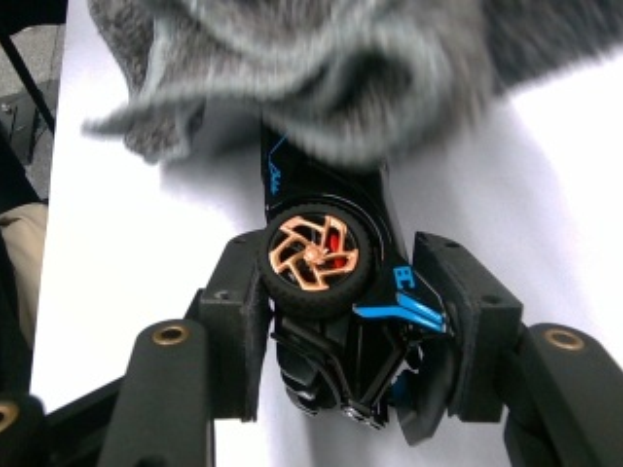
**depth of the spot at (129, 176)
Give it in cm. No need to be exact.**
around 18 cm

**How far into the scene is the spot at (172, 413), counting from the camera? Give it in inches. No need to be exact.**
around 2 in

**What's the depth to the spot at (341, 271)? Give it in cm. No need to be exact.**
around 8 cm

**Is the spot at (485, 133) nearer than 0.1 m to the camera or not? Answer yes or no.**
no

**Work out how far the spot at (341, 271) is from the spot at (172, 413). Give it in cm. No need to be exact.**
around 4 cm

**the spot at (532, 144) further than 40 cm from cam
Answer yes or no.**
no

